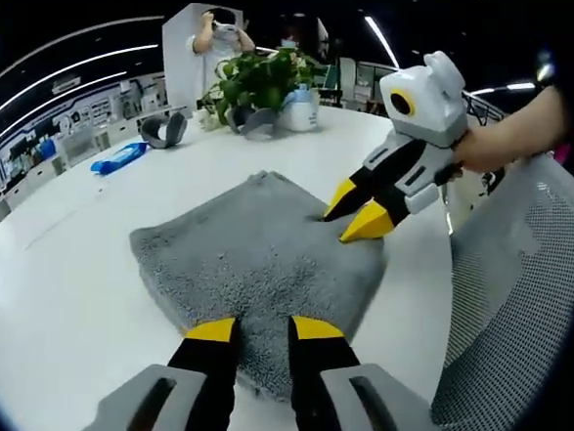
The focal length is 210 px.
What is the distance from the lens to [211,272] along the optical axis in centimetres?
12.8

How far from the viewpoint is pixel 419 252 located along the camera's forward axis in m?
0.202

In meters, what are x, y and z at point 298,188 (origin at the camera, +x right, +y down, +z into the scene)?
(0.013, -0.030, 0.225)

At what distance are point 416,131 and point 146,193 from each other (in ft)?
1.263

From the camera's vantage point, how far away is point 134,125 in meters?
1.906

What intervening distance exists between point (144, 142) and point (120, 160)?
12.3 cm

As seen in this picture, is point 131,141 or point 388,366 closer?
point 388,366

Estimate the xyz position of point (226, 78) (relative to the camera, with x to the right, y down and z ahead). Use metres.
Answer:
(-0.189, -0.456, 0.553)

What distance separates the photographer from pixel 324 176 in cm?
34.4

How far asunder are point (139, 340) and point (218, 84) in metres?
0.710

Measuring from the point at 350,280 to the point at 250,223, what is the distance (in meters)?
0.091

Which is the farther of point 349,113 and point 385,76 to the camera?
point 349,113

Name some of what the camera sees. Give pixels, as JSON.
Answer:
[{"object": "white tabletop", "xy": [54, 280]}]

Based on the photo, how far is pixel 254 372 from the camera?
84 mm

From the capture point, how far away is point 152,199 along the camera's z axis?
0.889 ft

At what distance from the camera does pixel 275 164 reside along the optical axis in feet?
1.245

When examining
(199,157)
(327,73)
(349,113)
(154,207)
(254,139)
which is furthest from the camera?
(327,73)

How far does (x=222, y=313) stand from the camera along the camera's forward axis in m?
0.109
